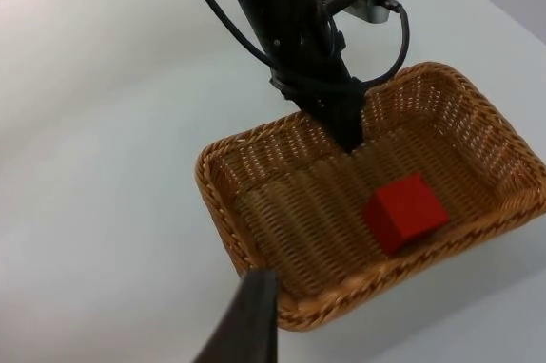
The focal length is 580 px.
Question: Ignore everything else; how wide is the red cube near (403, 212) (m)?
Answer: Around 0.066 meters, I'd say.

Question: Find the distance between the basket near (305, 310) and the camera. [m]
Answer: 0.471 meters or so.

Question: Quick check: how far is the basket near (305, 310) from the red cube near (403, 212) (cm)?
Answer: Looks like 12.0 centimeters.

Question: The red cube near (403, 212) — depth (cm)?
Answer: It's roughly 50.4 centimeters from the lens.

